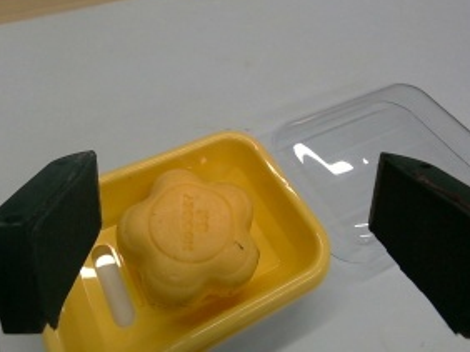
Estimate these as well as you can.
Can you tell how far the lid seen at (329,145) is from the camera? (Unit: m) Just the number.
0.249
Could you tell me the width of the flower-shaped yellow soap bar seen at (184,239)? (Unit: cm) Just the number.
5.9
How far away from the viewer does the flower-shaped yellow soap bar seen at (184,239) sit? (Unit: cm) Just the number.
15.4
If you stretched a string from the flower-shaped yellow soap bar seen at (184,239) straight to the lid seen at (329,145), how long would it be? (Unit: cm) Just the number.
14.1
